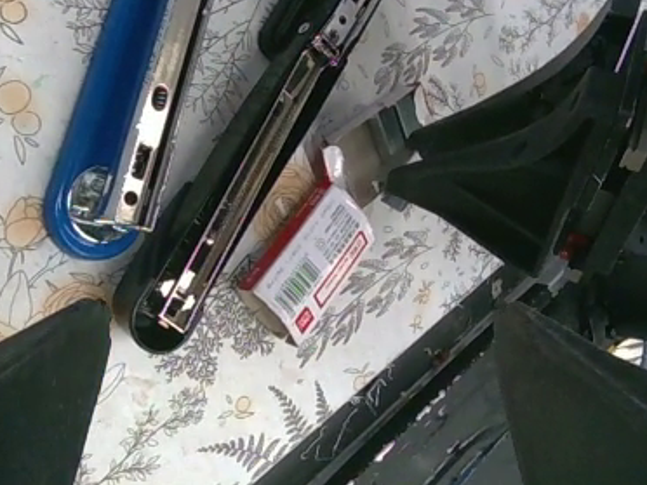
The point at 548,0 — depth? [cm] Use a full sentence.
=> The point at 548,0 lies at roughly 44.4 cm from the camera.
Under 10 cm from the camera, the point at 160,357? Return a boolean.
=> false
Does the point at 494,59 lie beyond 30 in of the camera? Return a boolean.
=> false
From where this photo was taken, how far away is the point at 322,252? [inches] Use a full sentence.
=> The camera sees the point at 322,252 at a depth of 12.0 in.
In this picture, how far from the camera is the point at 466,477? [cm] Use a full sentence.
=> The point at 466,477 appears at a camera distance of 41.8 cm.
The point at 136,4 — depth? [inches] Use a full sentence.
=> The point at 136,4 appears at a camera distance of 9.7 in.
